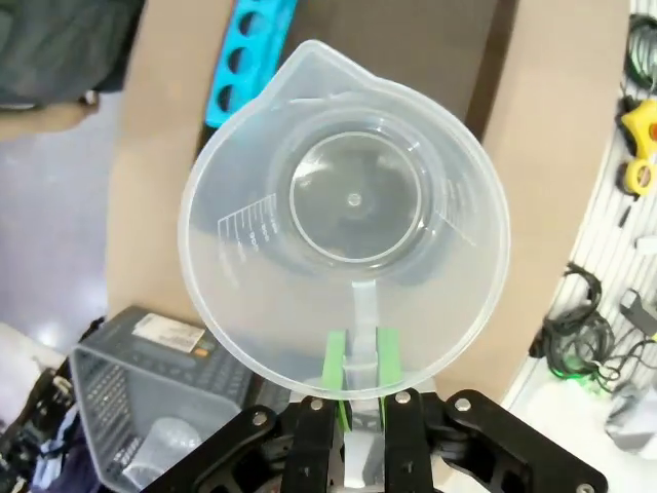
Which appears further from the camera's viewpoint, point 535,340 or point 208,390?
point 535,340

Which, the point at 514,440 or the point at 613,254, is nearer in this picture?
the point at 514,440

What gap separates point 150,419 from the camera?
0.534 metres

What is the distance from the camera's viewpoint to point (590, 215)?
528mm

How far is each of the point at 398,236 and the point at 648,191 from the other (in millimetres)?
647

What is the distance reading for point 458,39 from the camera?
339mm

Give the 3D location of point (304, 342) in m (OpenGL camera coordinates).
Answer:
(-0.010, -0.032, -0.131)

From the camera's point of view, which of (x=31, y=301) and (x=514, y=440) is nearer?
(x=514, y=440)

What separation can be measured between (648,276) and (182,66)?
87.2cm

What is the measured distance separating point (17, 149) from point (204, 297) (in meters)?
1.993

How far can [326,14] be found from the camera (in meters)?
0.338

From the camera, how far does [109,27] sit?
0.413 m

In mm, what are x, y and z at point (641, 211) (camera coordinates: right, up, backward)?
(575, 77, -516)

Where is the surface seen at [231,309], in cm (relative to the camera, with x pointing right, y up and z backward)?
(-3.2, -1.8, -11.7)

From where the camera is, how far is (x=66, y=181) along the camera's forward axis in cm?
135.1

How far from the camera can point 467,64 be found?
0.347 m

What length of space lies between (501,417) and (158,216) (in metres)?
0.434

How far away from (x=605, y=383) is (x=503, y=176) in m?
0.529

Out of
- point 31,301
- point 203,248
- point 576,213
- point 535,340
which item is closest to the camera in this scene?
point 203,248

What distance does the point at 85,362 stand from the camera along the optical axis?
382mm

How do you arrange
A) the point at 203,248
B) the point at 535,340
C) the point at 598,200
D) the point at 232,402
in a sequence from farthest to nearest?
the point at 535,340 > the point at 598,200 > the point at 232,402 > the point at 203,248

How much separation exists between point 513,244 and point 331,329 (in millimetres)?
354

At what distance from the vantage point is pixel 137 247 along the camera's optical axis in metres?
0.440
